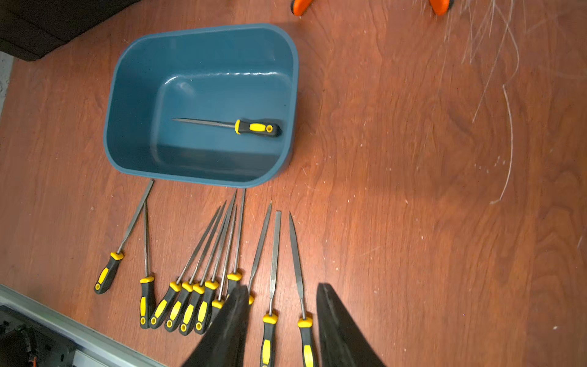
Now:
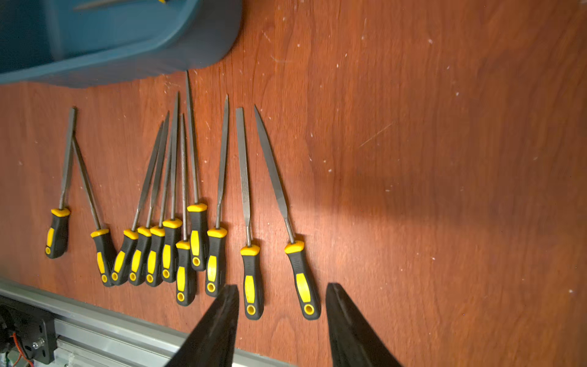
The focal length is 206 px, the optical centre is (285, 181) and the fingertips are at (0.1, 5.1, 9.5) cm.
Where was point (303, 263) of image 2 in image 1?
[310, 337]
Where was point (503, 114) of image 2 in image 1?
[450, 257]
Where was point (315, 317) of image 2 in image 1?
out of view
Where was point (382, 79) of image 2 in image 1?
[376, 217]
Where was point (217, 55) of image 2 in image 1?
[270, 177]
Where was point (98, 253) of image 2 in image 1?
[143, 297]
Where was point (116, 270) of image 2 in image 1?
[156, 315]
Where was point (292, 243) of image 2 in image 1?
[303, 319]
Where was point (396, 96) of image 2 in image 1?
[384, 229]
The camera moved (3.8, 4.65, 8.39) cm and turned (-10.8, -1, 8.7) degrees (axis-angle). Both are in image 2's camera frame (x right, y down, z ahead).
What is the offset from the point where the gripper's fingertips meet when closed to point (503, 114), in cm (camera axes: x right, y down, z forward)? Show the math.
Same point in image 1: (450, 257)
Lens distortion: small, but non-square pixels can throw off triangulation
Depth: about 13.6 cm
Right of the camera: about 14.5 cm
Down from the camera: about -4.1 cm
Offset = (right, down, depth) - fingertips = (14.5, -4.1, 13.6) - (0.1, 5.1, 9.5) = (14.4, -9.2, 4.1) cm
Would closing now pinch that exact spot? no
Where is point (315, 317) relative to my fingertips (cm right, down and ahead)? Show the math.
Same point in image 1: out of view, so can't triangulate
Depth: about 17.0 cm
Right of the camera: about 2.5 cm
Down from the camera: about 10.5 cm
Offset = (right, down, depth) - fingertips = (2.5, 10.5, 17.0) - (0.1, 5.1, 9.5) = (2.4, 5.4, 7.5) cm
Would closing now pinch that exact spot? no
